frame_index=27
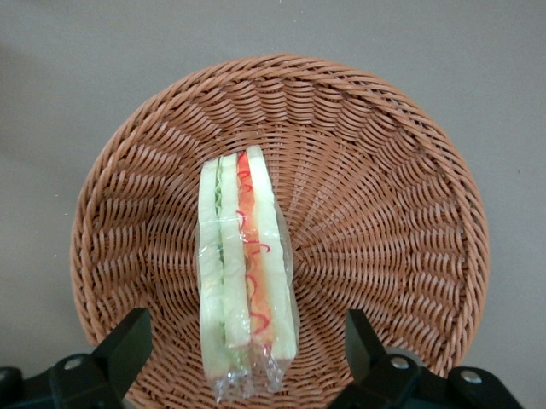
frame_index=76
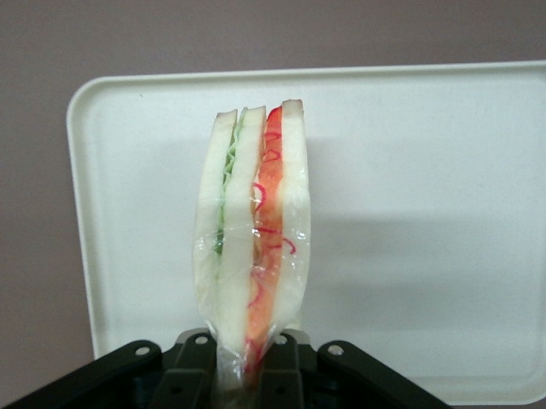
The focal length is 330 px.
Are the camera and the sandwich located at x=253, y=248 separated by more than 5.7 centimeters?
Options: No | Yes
Yes

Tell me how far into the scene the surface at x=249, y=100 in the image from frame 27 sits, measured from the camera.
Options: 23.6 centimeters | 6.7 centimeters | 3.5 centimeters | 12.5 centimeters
23.6 centimeters

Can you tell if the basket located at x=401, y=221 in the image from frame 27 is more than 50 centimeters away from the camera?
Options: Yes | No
No

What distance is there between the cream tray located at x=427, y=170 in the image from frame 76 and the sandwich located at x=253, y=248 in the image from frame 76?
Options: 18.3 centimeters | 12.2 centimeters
18.3 centimeters

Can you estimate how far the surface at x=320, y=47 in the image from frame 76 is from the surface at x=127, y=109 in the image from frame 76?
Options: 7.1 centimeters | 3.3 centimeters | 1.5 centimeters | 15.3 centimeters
15.3 centimeters

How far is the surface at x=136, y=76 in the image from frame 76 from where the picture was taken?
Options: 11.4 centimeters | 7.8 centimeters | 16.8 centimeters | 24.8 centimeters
24.8 centimeters

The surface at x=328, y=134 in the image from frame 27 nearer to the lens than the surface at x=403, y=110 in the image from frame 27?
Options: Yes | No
No

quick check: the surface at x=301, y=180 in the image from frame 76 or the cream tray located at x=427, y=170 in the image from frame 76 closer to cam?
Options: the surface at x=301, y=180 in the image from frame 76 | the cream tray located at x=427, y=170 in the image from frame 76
the surface at x=301, y=180 in the image from frame 76

